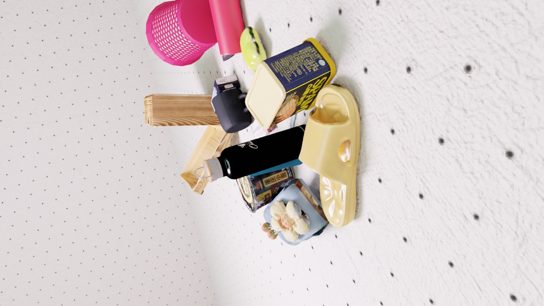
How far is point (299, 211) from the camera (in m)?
0.76
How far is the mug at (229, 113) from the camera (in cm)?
102.4
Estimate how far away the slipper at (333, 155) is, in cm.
64.9
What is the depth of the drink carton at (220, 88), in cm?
109.3
